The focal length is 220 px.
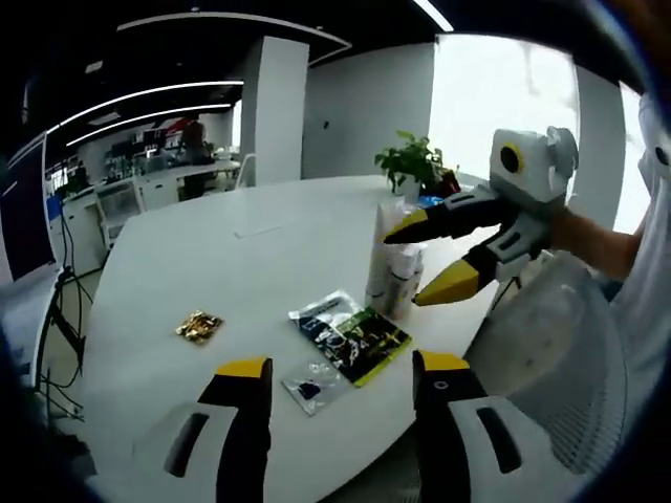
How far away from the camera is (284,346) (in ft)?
0.94

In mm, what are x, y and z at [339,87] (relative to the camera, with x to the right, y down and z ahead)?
(-11, -2504, 2727)

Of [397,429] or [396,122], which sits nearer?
[397,429]

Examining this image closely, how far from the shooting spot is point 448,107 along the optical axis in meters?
1.89

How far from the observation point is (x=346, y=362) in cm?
26.9

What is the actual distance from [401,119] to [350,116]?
0.82 m

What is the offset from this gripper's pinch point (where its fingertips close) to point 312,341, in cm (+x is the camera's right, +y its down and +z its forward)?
(-3.6, 7.8, 17.2)

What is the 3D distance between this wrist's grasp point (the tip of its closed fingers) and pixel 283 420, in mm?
163

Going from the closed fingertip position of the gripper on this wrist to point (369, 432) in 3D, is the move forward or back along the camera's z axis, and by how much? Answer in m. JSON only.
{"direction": "forward", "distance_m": 0.057}

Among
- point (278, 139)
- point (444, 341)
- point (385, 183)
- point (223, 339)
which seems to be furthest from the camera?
point (278, 139)

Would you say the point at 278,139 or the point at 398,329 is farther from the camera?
the point at 278,139

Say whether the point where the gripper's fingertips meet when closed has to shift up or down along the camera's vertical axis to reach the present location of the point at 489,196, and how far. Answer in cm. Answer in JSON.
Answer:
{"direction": "up", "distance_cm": 10.2}

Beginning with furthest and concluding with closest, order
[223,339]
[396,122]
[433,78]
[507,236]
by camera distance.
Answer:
[396,122]
[433,78]
[223,339]
[507,236]

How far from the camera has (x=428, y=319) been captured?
0.35 metres

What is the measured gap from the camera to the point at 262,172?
269.3cm

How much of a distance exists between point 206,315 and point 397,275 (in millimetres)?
316

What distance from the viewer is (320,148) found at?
3.37m

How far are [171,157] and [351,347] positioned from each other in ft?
12.68

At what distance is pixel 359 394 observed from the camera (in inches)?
8.92

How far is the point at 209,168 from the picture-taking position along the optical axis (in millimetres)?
2094

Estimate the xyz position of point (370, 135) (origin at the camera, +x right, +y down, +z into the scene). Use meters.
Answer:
(0.416, -1.563, 2.701)

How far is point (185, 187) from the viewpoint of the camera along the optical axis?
2.60 metres

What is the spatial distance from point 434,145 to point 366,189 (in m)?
1.62

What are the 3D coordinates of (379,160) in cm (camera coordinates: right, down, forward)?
(20.4, -47.2, 108.1)

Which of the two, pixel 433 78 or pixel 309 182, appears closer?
pixel 309 182

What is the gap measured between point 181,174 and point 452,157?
9.721ft

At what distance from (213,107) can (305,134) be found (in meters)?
3.62
